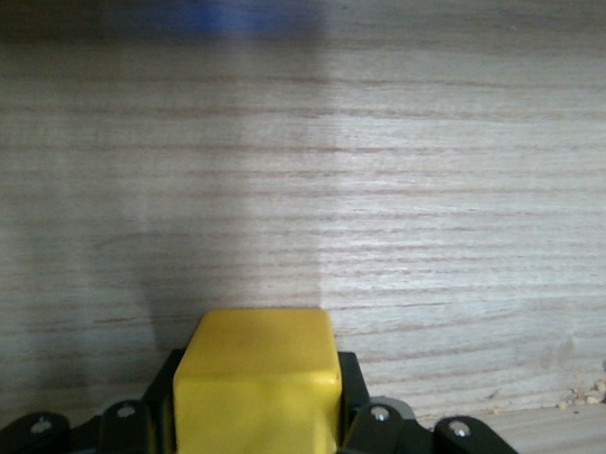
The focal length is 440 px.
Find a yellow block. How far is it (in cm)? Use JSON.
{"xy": [259, 378], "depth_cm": 12.5}
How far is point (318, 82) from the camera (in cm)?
15.6
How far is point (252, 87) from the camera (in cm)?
15.4
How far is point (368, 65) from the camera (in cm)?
15.7
